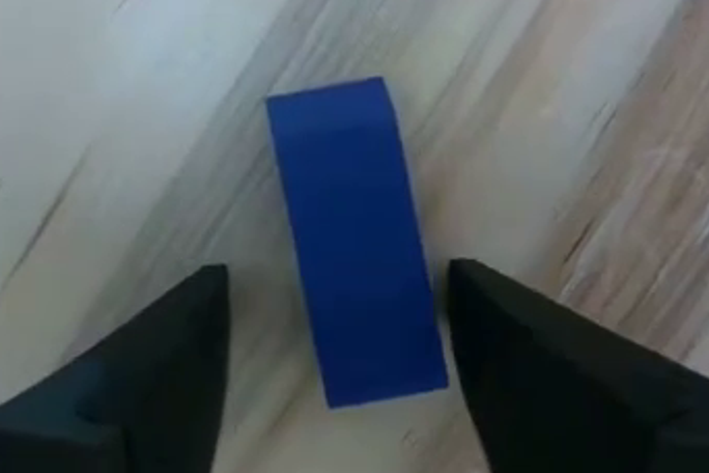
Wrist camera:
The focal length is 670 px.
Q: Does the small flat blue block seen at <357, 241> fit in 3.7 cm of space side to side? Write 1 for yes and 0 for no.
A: 1
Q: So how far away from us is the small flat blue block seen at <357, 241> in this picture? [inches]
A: 3.9
